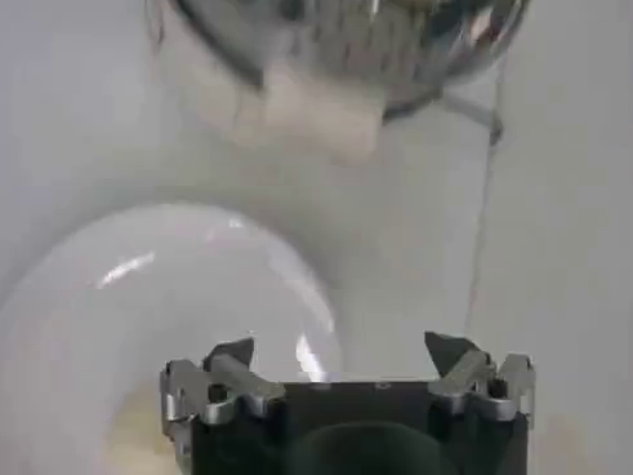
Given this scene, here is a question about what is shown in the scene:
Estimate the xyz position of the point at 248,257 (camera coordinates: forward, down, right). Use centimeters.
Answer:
(42.2, 2.0, -6.8)

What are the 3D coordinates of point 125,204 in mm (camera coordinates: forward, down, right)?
(401, -31, -181)

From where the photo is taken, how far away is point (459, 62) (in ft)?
0.982

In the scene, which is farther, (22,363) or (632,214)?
(632,214)

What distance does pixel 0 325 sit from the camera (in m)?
0.335

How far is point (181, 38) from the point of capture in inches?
13.33

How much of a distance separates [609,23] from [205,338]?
1.856 ft

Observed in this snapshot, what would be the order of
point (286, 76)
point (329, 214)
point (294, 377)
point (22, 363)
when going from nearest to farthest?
1. point (286, 76)
2. point (22, 363)
3. point (294, 377)
4. point (329, 214)

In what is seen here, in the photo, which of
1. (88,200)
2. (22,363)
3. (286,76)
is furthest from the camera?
(88,200)

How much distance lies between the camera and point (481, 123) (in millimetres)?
583

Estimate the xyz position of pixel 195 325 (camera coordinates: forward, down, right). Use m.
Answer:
(0.409, 0.086, -0.118)

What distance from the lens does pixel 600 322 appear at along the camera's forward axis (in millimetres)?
393

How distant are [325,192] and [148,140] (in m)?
0.193

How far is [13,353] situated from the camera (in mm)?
342

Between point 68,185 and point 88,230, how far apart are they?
0.185ft

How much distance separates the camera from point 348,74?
0.274 metres

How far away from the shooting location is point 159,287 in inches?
15.61

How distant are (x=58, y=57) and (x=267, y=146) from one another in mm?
210

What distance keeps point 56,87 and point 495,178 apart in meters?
0.522

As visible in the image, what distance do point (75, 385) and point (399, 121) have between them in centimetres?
44.9

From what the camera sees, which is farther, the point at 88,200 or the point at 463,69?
the point at 88,200

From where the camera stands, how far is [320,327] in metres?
0.436

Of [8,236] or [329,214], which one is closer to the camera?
[8,236]
